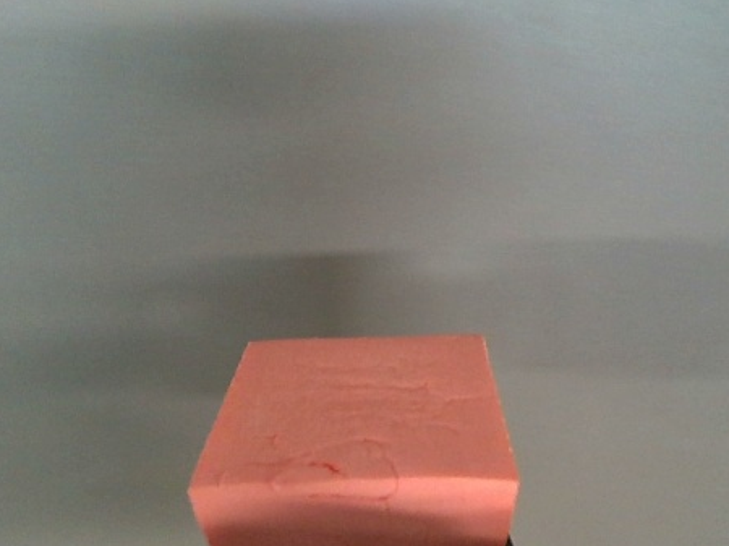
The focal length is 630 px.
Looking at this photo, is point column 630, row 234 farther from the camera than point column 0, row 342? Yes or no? no
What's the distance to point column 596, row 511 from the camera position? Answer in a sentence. It's roughly 30.2 cm from the lens.
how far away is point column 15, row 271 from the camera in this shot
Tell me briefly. Looks like 28.5 cm.
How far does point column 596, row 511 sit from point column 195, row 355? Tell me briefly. roughly 21.1 cm
